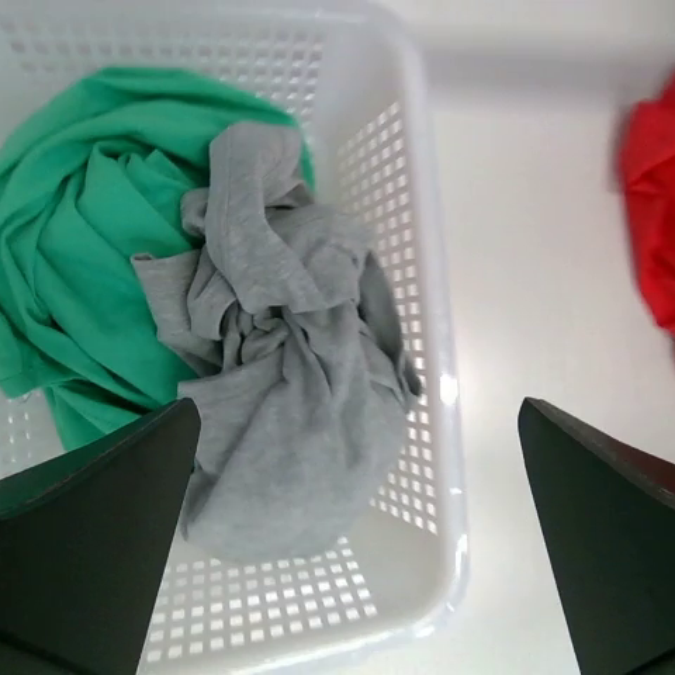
Relative position in the image: is the grey garment at (280, 315) right or left of the green cloth at (83, 186)?
right

Using the grey garment at (280, 315) as the origin, is the white basket at (336, 62) up or down along the image's vertical axis?
up

one word, left or right: which side of the green cloth at (83, 186) is the white basket at (336, 62) on in the picture?
right

If the white basket at (336, 62) were slid to the green cloth at (83, 186), which way would it move in the image, down or up?
down

